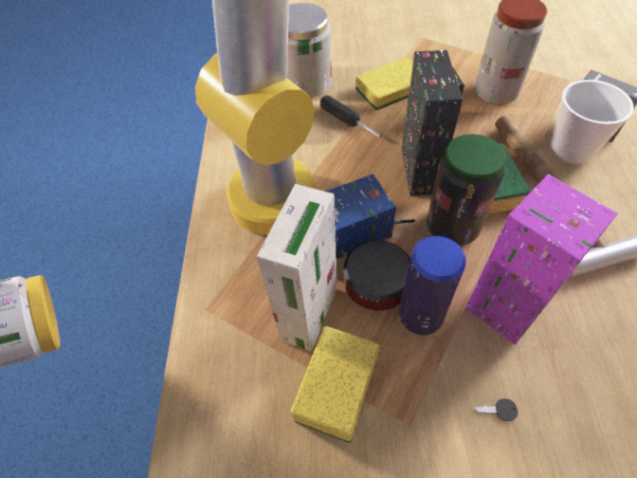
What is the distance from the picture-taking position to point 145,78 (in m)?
2.09

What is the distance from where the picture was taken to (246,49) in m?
0.45

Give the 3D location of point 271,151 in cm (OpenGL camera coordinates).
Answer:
(-5.2, 9.8, -52.7)

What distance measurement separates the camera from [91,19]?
7.802ft

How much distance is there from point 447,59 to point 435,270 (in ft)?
0.94

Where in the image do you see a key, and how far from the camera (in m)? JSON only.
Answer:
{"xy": [501, 410], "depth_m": 0.499}

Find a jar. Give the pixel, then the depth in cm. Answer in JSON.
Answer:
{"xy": [309, 48], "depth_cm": 72.5}

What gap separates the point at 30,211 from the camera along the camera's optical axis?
168.2cm

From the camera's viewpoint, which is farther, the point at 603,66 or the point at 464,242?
the point at 603,66

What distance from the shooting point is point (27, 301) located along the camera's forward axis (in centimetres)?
47.2

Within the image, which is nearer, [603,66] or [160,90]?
[603,66]

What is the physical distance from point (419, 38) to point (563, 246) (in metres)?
0.62

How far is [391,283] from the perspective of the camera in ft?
1.82

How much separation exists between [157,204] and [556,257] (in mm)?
1488

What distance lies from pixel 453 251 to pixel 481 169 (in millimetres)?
114

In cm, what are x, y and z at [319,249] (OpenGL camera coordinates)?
(0.2, -1.0, -45.0)

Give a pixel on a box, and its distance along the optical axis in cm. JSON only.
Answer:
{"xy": [536, 255], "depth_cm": 42.4}

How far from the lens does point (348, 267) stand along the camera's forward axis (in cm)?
57.0

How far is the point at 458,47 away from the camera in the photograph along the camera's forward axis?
0.87 metres
